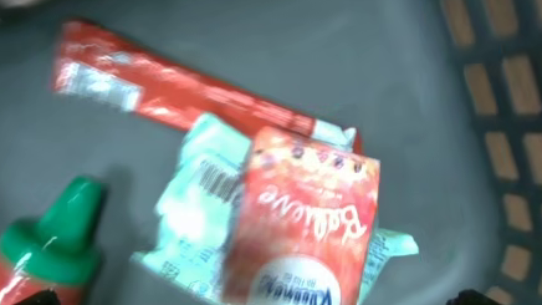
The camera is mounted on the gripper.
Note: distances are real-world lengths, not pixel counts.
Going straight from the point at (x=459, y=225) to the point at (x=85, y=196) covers 0.197 m.
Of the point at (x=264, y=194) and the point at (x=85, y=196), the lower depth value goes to the point at (x=264, y=194).
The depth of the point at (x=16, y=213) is 0.193 m.
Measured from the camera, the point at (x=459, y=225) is 0.227 m away.
